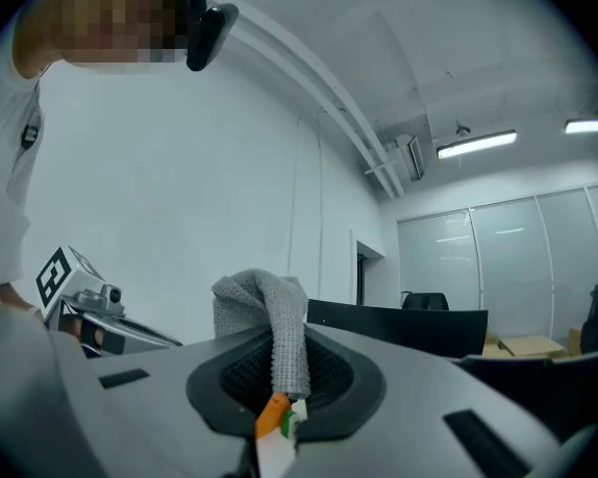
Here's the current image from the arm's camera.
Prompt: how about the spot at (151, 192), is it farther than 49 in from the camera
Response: no

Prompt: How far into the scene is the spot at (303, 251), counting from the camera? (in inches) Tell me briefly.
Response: The depth of the spot at (303, 251) is 42.8 in.

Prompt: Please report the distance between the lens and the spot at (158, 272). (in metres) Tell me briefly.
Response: The depth of the spot at (158, 272) is 0.483 m.

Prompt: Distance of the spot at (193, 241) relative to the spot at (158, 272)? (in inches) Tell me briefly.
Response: The 3D distance between the spot at (158, 272) and the spot at (193, 241) comes to 7.7 in.

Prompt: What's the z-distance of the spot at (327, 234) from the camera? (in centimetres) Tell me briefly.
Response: The distance between the lens and the spot at (327, 234) is 133.1 cm.

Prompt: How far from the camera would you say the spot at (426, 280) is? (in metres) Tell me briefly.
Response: The camera sees the spot at (426, 280) at a depth of 1.949 m.

